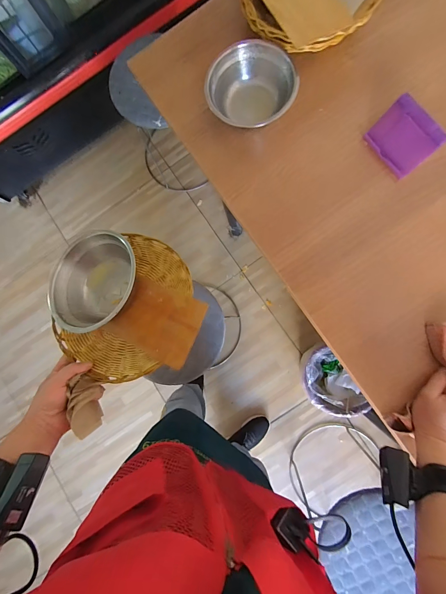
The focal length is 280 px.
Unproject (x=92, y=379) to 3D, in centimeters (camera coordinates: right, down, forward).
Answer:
(-19.3, 12.2, 41.5)

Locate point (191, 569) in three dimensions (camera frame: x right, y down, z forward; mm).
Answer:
(-27, 235, 243)

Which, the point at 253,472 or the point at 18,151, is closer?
the point at 253,472

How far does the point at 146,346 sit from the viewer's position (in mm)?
399

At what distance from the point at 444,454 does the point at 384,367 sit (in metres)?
0.13

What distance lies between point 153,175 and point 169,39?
79.1 centimetres

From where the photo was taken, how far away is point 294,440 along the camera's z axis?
1.13 meters

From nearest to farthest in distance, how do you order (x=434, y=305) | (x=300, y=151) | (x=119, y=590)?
1. (x=119, y=590)
2. (x=434, y=305)
3. (x=300, y=151)

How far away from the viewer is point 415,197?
470 mm

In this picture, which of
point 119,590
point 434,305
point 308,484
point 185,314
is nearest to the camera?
point 119,590

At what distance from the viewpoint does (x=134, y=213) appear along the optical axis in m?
1.30

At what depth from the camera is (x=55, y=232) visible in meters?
1.33

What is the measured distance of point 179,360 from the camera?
37.9cm

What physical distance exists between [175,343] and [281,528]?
325 mm

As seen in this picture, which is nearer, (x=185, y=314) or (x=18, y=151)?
(x=185, y=314)

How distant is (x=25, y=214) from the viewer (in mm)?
1338

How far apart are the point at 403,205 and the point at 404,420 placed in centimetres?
34.6

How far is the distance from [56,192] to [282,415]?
1423mm

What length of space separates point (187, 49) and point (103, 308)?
0.49 meters

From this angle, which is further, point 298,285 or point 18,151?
point 18,151

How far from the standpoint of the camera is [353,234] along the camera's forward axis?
18.88 inches

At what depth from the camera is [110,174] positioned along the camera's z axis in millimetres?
1301

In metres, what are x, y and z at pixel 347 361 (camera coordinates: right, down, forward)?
(0.204, 0.107, 0.465)
